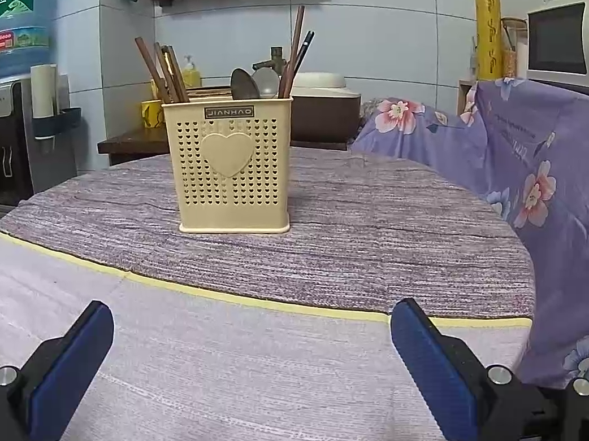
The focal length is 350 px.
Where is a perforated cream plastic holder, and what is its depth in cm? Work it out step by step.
Position in the image: (234, 167)
Edge pixels: (173, 167), (287, 165)
Span in pixels = sqrt((287 - 173)**2 + (167 - 165)**2) = 114 px
Physical span ~ 12.8 cm
Distance = focal length * physical span / span in pixels = 350 * 12.8 / 114 = 39.3 cm
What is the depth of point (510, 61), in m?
0.866
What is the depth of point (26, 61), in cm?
91.5
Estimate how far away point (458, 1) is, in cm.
103.5
